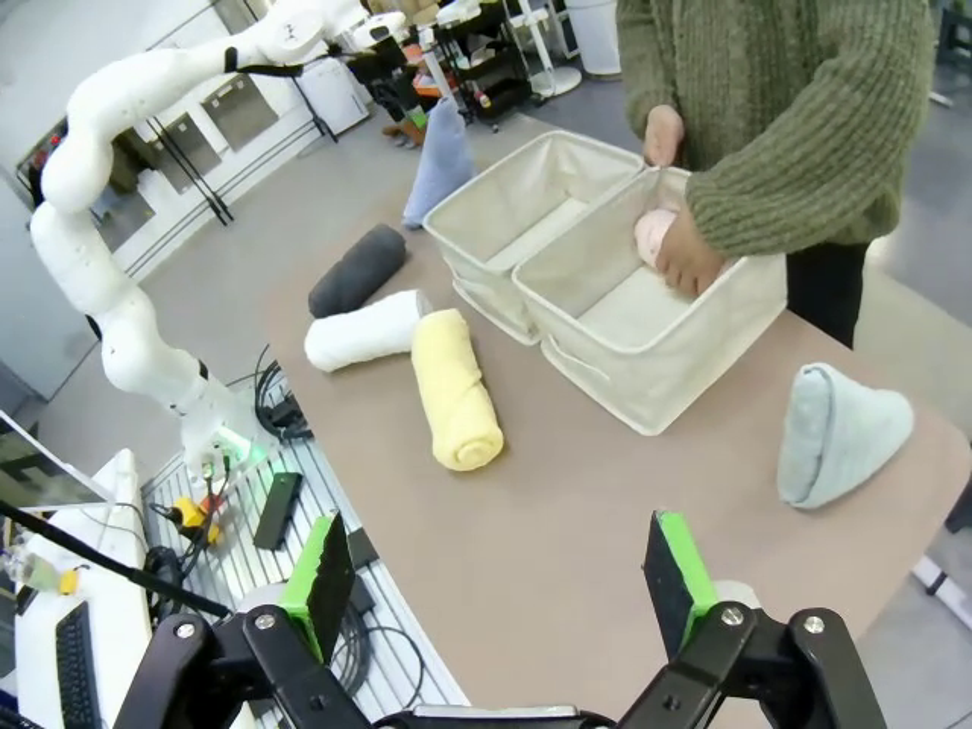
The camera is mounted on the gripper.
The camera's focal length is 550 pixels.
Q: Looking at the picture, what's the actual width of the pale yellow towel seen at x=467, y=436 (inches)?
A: 3.0 in
